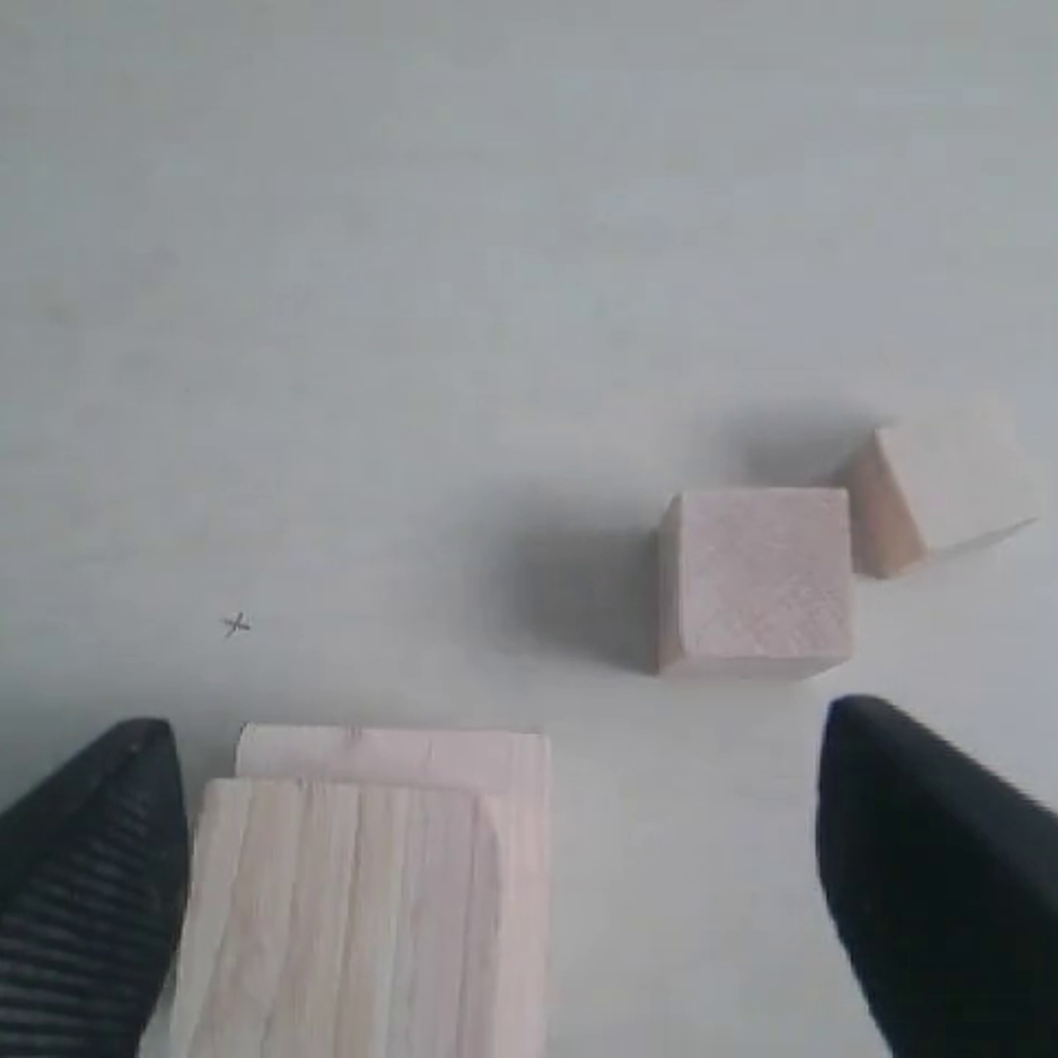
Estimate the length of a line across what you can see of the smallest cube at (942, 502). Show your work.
True size ≈ 4.2 cm
Edges: (913, 419), (959, 550)
Size in the image = √((959 − 913)² + (550 − 419)²) = 139 px
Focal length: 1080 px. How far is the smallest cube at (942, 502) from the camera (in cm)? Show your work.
Distance = focal length × true size / size in the image = 1080 × 4.2 / 139 = 32.6 cm
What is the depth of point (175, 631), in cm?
36.4
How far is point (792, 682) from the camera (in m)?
0.353
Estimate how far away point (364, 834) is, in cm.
21.1
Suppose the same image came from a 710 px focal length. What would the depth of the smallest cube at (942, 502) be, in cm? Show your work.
Distance = focal length × true size / size in the image = 710 × 4.2 / 139 = 21.5 cm
